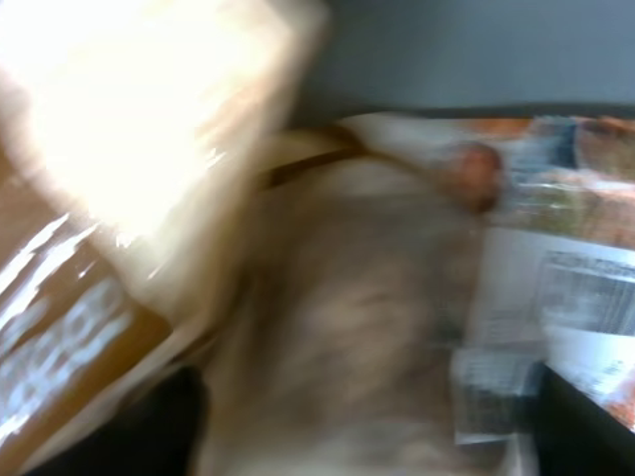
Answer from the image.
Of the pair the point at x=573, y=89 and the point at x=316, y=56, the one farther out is the point at x=316, y=56.
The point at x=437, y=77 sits 12.9 centimeters from the camera.
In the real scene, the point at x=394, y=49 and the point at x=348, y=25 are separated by 1.7 centimeters, point to point.
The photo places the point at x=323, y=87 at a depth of 14.0 centimeters.
